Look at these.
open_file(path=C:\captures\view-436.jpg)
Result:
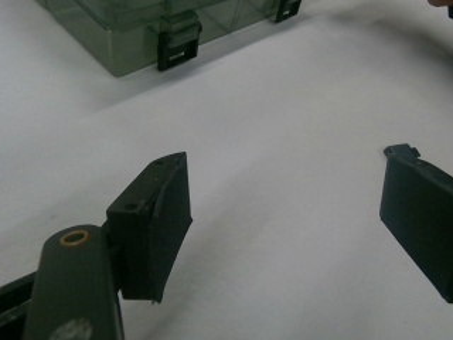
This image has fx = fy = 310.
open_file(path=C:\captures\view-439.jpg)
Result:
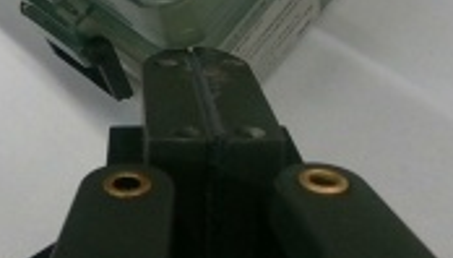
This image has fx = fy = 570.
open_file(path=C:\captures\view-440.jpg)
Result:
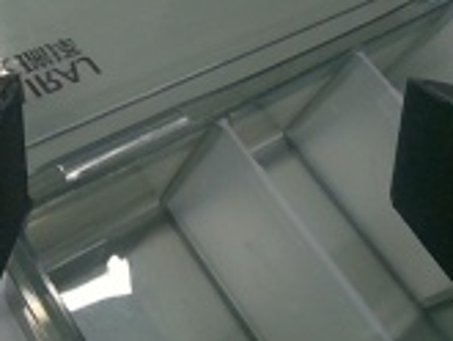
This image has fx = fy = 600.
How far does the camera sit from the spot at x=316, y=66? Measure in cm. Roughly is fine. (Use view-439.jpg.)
14cm
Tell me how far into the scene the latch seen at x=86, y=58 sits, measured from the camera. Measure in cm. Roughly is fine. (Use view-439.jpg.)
12cm
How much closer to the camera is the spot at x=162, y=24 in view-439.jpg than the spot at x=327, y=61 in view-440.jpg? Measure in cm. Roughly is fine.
6cm
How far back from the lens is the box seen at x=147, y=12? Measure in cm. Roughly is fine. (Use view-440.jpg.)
19cm
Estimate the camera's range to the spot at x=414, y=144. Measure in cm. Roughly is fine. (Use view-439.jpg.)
13cm
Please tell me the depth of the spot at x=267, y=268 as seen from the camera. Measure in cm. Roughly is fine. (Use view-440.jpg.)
14cm
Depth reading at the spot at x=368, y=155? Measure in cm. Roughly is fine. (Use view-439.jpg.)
13cm
